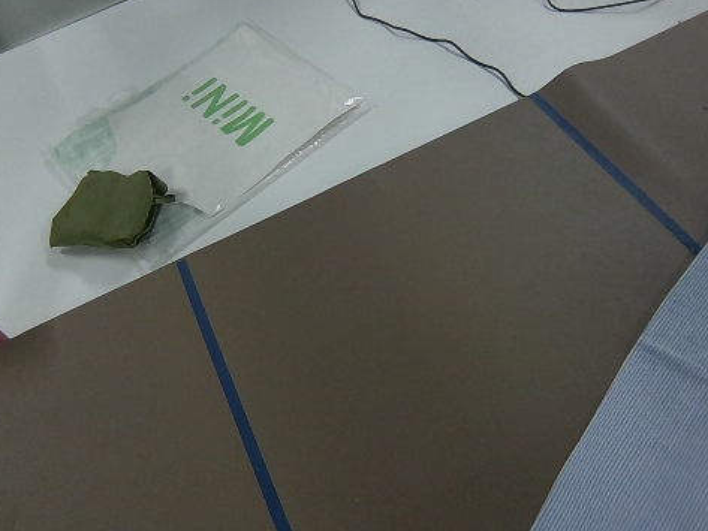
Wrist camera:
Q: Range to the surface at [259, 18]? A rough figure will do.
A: 42 inches.
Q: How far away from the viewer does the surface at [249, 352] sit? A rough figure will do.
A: 24 inches.
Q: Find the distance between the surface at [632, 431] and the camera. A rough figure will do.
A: 20 inches.
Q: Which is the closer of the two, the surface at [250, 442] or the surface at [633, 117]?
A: The surface at [250, 442].
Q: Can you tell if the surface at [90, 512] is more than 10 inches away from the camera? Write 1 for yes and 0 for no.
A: 1
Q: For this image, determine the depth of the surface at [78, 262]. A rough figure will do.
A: 33 inches.
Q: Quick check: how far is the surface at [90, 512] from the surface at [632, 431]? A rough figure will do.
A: 16 inches.
